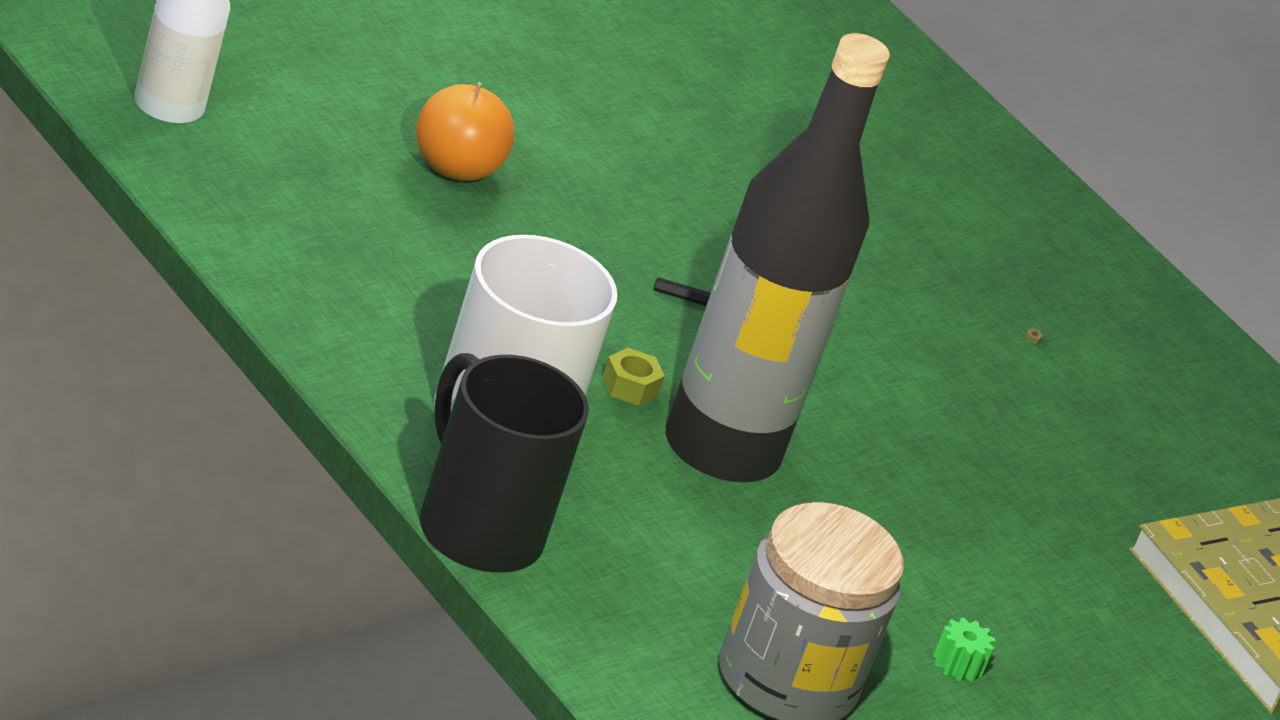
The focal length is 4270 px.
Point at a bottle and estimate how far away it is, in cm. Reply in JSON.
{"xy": [780, 285], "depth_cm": 253.9}
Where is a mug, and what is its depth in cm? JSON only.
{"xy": [500, 459], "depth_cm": 244.7}
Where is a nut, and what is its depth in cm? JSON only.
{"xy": [633, 376], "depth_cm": 265.7}
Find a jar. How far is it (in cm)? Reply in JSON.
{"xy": [812, 613], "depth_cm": 240.5}
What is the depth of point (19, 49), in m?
2.791
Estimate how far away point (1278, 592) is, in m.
2.652
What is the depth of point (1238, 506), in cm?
271.4
